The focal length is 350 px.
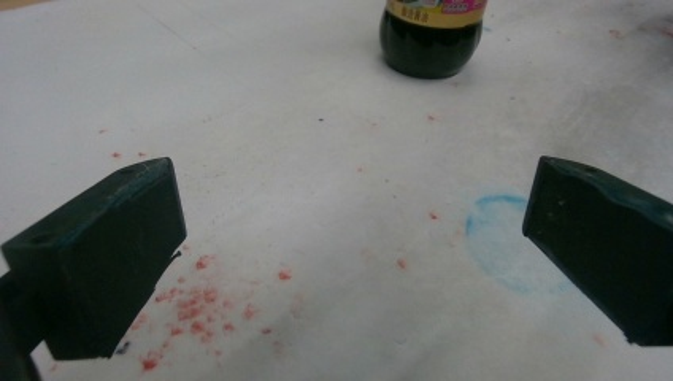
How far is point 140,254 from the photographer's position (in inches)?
2.75

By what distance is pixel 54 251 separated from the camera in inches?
2.03

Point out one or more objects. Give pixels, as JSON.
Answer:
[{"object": "blue ring stain", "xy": [500, 254]}]

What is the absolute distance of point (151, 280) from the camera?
2.88 inches

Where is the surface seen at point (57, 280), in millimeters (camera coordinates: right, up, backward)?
(-43, -14, -53)

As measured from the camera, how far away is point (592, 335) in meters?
0.183

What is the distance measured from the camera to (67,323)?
0.056 meters

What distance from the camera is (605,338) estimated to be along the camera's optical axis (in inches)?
7.18

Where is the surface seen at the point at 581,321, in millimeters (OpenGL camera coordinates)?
(135, -72, -188)

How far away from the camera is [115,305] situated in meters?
0.062

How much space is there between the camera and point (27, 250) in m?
0.051
